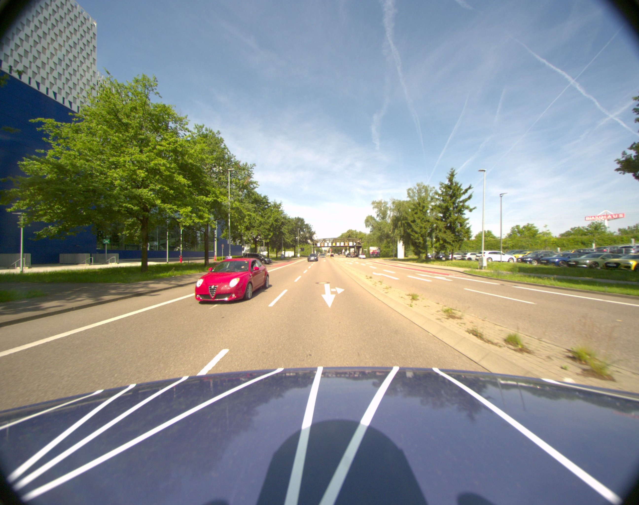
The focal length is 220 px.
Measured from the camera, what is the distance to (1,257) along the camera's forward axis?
19.0 metres

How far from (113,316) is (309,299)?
5759mm

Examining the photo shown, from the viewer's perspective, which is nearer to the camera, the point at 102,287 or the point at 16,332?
the point at 16,332

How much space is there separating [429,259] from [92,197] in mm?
42796

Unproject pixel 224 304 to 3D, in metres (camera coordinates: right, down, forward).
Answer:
(-2.96, 1.53, 6.89)

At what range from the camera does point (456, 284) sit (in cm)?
1250

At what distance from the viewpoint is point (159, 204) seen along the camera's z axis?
14267mm

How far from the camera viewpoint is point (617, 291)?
971 centimetres

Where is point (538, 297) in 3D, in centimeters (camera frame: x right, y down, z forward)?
(884, 170, 912)

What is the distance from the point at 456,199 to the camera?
30581 mm

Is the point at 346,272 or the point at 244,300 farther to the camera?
the point at 346,272

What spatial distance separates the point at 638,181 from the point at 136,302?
80.0ft

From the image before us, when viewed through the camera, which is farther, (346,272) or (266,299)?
(346,272)

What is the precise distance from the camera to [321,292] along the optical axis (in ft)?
31.6

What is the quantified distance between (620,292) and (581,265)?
1414cm

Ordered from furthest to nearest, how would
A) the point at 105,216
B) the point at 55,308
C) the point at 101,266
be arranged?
1. the point at 101,266
2. the point at 105,216
3. the point at 55,308

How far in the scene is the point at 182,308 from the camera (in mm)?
7169

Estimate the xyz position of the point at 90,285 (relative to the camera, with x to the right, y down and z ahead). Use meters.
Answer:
(-11.71, 1.53, 11.41)

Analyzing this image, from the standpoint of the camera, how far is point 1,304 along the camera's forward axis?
693cm

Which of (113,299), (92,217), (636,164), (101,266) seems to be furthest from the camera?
(101,266)

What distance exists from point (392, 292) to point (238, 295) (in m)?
5.40

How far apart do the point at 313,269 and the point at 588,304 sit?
1846 centimetres

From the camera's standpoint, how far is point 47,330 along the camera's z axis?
5.26 meters
